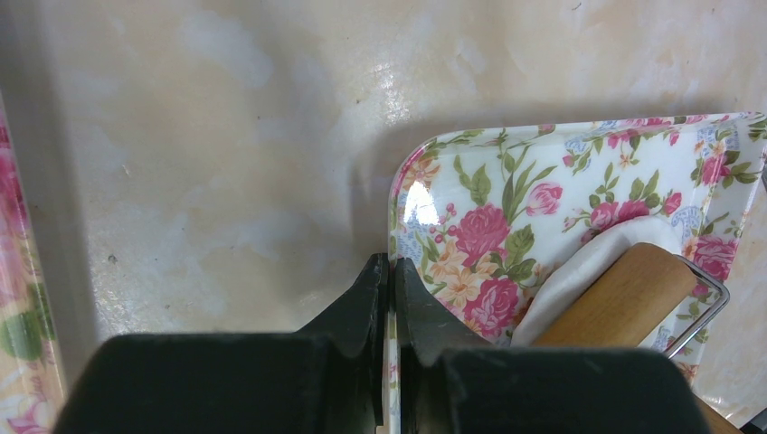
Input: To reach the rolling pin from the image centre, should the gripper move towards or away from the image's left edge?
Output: away from
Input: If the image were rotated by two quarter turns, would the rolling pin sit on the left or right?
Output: left
